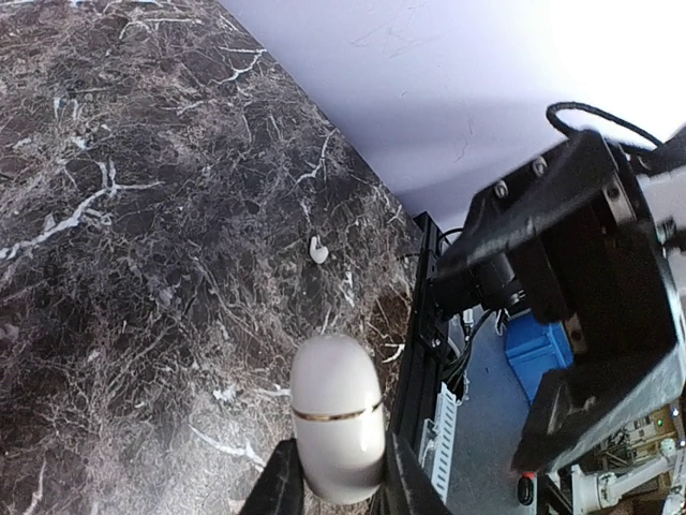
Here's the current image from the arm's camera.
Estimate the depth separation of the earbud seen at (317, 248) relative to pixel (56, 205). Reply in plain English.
Something like 0.184 m.
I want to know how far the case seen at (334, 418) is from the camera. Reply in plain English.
The camera is 0.075 m from the case seen at (334, 418).
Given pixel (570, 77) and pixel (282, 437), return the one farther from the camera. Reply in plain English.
Pixel (570, 77), it's more distant.
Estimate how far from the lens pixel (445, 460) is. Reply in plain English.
It's roughly 0.382 m from the lens.
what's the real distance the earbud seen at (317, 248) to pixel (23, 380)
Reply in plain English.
About 0.291 m apart.
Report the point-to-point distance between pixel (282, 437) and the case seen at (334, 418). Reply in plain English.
Around 0.207 m, point to point.
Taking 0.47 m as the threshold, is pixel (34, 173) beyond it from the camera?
no
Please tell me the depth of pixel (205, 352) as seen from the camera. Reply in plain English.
It's about 0.240 m away.
